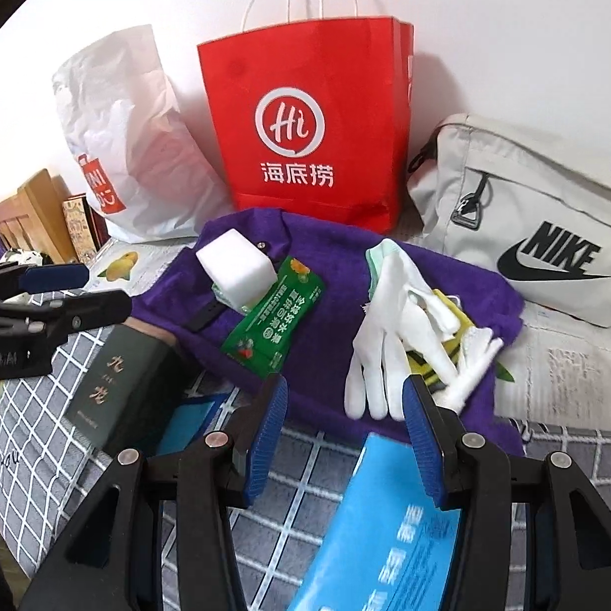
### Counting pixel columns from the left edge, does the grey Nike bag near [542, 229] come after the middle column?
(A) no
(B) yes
(B) yes

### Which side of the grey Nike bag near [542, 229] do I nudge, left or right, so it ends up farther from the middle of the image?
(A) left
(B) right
(A) left

